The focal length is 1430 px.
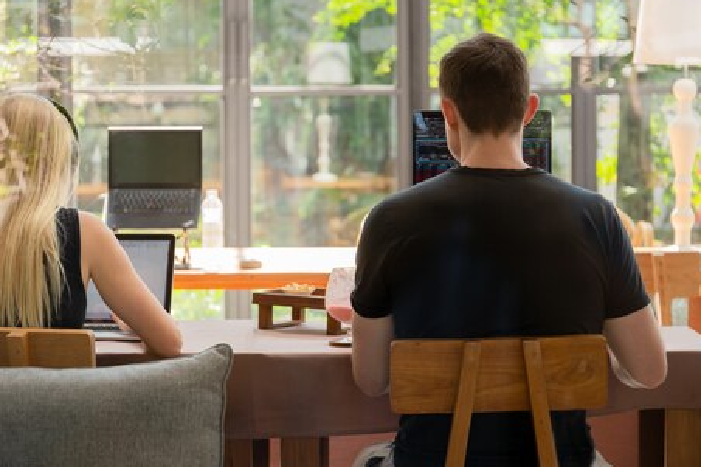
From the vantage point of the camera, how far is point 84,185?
680 centimetres

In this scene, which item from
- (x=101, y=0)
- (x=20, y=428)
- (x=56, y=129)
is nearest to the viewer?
(x=20, y=428)

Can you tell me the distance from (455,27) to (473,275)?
479 centimetres

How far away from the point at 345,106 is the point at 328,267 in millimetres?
2194

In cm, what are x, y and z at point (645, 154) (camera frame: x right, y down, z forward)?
(141, -38, 684)

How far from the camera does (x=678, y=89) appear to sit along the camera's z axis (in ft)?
18.1

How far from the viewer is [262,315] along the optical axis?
2.85 metres

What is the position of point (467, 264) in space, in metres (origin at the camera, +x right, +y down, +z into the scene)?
(0.18, 0.05, 2.20)

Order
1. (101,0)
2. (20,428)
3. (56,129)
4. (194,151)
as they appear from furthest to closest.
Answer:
(101,0) → (194,151) → (56,129) → (20,428)

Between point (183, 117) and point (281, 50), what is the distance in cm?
57

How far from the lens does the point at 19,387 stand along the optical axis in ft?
6.61

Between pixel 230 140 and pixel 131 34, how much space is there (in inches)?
27.1

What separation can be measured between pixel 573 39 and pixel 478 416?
15.7 feet

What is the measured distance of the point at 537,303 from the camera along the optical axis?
7.28ft

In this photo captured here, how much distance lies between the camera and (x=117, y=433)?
6.49 feet

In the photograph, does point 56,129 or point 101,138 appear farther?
point 101,138

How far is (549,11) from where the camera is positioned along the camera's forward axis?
6781 millimetres

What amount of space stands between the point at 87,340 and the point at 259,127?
4.62 m

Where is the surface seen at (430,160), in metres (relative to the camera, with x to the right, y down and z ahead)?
(0.17, -0.16, 3.13)

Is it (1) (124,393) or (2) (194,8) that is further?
(2) (194,8)

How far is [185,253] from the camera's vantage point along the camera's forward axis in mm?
4951

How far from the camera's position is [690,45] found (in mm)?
5844

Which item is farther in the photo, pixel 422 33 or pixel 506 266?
pixel 422 33
